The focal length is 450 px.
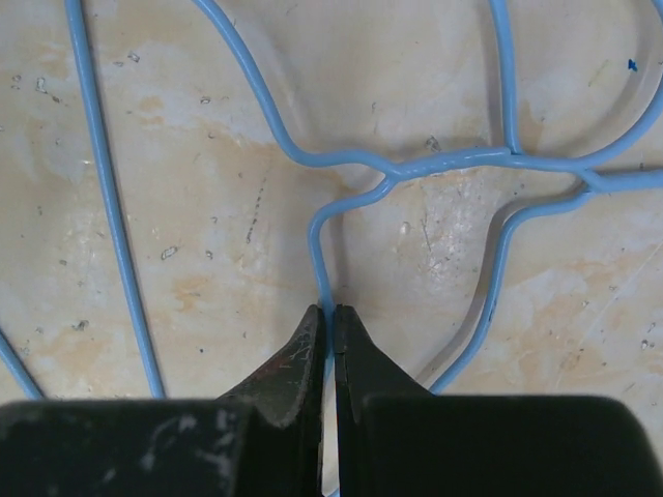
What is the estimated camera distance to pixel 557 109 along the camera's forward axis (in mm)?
127

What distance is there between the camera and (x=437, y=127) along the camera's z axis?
13.0cm

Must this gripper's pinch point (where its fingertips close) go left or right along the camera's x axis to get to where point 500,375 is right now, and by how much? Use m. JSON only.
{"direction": "right", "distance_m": 0.059}

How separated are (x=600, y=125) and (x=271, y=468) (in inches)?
5.22

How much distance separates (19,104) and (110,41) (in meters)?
0.03

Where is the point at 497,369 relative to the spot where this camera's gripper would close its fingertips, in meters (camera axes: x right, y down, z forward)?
(0.058, 0.021, 0.008)

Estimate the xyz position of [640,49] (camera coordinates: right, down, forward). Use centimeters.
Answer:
(8.7, -5.6, 12.2)

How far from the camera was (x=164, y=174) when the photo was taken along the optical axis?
0.449ft

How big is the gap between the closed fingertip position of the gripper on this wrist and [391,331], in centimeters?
2.1

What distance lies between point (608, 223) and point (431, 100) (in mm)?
69

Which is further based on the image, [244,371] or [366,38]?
[244,371]

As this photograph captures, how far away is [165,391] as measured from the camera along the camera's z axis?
0.16 metres

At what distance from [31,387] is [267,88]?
0.445ft

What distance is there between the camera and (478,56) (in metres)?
0.12

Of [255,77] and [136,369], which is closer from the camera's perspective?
[255,77]

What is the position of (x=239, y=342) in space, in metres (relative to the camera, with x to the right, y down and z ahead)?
(-0.031, 0.032, 0.156)

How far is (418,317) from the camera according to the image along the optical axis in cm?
15.1

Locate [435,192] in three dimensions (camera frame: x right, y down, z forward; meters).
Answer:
(0.032, -0.017, 0.137)

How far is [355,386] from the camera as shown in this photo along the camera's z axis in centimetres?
8.1

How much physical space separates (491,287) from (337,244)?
0.172ft

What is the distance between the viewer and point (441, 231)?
141 mm

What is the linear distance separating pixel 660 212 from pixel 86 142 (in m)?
0.18

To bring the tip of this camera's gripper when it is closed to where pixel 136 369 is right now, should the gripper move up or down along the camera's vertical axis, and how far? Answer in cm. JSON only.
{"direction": "down", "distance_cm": 2.1}

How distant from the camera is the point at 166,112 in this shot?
131 mm

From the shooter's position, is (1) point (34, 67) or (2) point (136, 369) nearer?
(1) point (34, 67)
